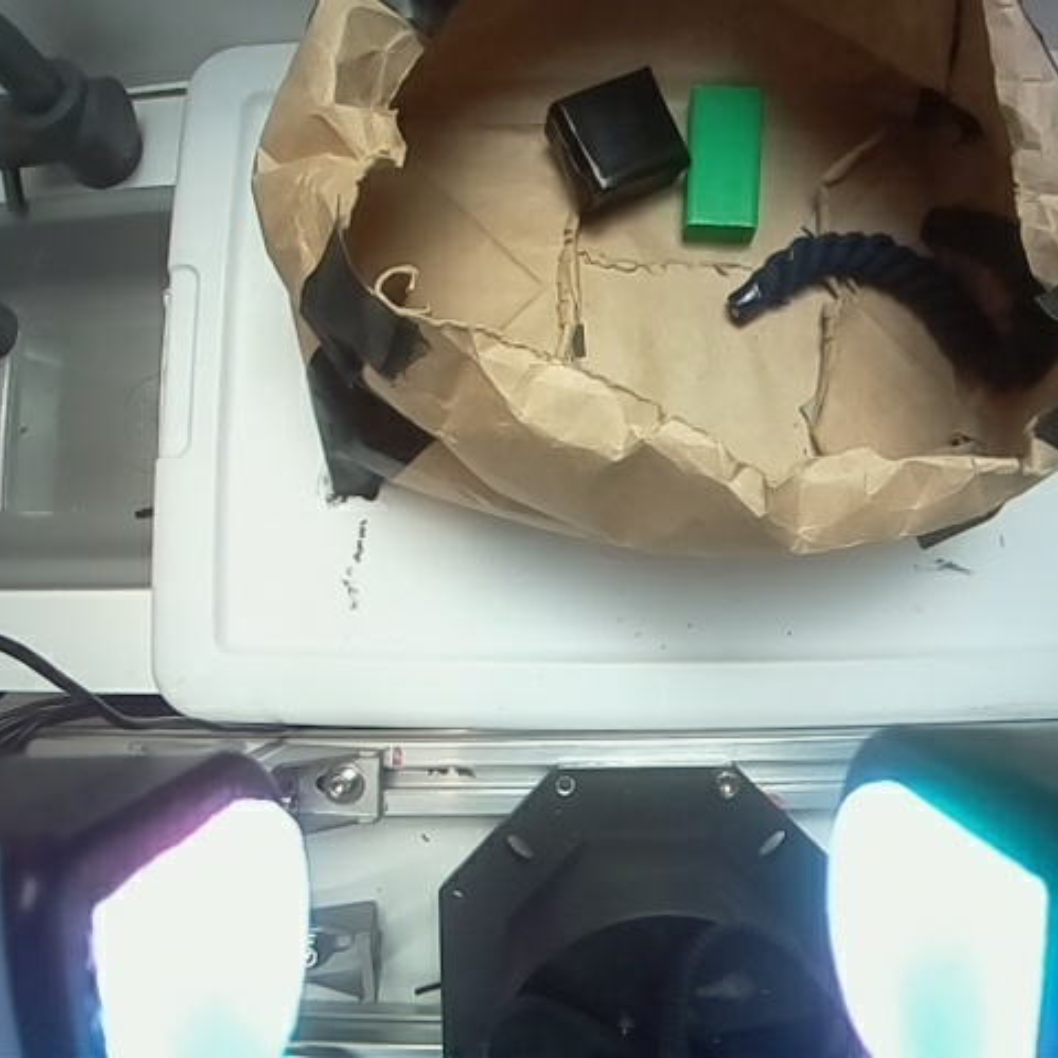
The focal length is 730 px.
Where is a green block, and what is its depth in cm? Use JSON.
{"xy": [724, 157], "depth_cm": 28.9}
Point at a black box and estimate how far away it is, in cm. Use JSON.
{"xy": [620, 139], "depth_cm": 27.8}
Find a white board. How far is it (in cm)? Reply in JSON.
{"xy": [646, 616], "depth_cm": 28.7}
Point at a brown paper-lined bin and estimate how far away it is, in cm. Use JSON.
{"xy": [538, 408], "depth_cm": 17.6}
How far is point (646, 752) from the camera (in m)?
0.284
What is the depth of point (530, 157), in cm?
30.0
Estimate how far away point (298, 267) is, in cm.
18.8
